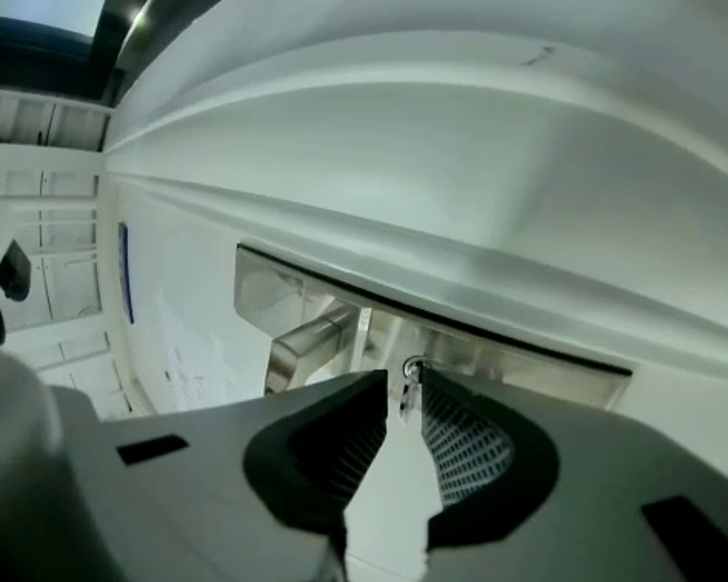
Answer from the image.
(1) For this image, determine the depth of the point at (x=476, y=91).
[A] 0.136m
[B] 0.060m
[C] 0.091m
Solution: [B]
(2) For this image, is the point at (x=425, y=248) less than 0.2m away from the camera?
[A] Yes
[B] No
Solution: [A]
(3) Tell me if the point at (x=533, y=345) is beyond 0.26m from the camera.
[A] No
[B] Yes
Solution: [A]
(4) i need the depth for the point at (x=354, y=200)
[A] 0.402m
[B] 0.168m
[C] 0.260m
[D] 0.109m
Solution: [D]
